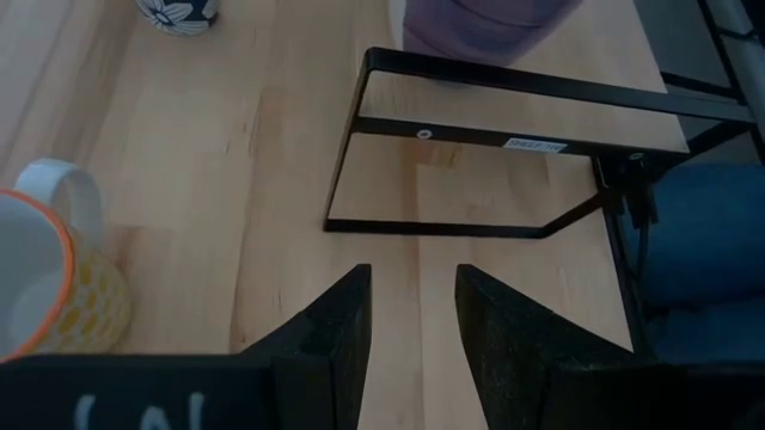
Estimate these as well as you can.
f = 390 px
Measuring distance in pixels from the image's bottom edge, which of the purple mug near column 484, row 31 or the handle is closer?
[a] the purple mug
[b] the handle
[b] the handle
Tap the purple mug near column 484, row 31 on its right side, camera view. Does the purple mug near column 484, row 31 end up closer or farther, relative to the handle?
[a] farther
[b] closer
[b] closer
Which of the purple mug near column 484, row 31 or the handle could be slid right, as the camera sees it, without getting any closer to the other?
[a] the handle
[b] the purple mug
[b] the purple mug
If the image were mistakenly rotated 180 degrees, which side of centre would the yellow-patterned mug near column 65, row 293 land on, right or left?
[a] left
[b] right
[b] right
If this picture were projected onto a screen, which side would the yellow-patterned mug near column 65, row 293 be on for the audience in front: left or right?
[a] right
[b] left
[b] left
